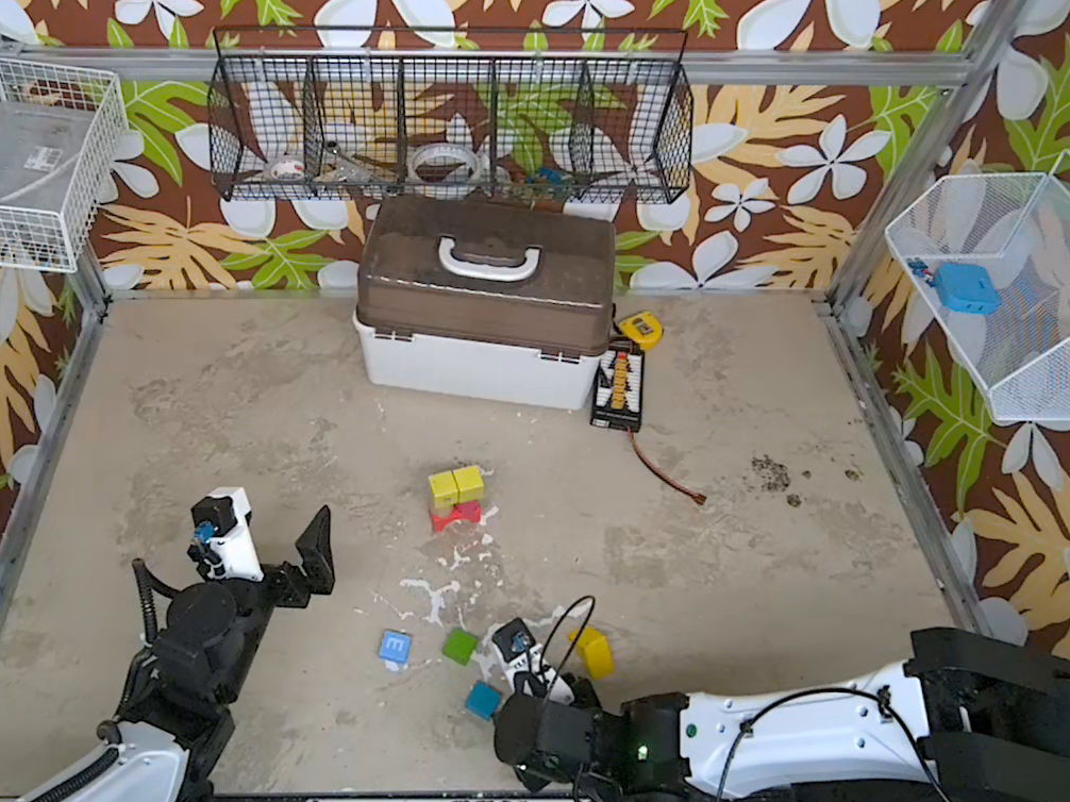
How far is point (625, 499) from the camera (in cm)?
100.5
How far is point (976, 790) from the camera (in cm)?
42.0
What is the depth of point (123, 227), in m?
1.164
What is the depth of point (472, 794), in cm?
80.4
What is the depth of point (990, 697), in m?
0.491
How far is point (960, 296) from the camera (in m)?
0.864
